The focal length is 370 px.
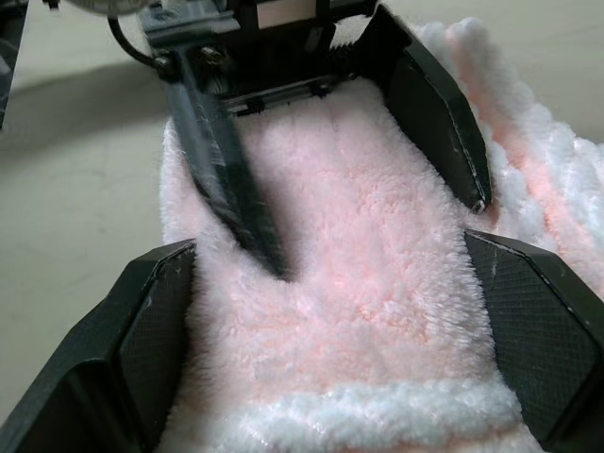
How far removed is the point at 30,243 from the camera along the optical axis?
0.447 feet

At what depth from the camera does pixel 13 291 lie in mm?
123

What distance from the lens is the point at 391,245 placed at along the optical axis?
10.2 cm

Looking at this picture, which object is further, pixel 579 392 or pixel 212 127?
pixel 212 127

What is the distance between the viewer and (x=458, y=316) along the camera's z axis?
0.268 feet

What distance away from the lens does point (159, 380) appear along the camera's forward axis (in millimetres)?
70

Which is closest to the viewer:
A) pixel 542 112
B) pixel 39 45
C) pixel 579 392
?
pixel 579 392

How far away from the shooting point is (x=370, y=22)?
0.429 feet

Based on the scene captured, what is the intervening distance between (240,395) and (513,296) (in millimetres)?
59

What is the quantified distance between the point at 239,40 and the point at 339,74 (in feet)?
0.134

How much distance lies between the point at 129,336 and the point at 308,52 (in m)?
0.111

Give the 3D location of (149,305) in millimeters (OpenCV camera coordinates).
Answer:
(-27, 15, 68)

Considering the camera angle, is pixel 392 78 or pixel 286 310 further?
pixel 392 78

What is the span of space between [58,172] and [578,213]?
0.628ft

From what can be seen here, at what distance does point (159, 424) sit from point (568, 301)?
0.250 feet

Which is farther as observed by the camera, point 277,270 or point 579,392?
point 277,270

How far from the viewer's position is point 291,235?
106mm

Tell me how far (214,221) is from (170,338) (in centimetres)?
3.6

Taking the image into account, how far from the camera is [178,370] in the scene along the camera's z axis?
0.079 meters

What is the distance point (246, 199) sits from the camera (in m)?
0.097

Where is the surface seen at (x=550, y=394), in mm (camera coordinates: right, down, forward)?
(45, 30, 65)

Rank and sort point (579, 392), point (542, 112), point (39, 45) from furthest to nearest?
point (39, 45) > point (542, 112) > point (579, 392)

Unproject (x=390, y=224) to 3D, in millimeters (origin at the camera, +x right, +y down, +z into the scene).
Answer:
(26, 0, 104)
